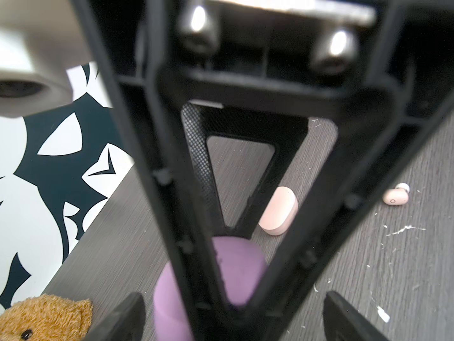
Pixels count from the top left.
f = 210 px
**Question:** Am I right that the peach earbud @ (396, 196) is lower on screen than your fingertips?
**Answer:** No.

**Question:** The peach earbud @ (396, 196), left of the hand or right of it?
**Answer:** Right.

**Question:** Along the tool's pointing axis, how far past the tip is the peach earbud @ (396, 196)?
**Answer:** 5.1 inches.

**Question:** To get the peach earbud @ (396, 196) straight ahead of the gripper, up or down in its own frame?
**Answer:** Down.

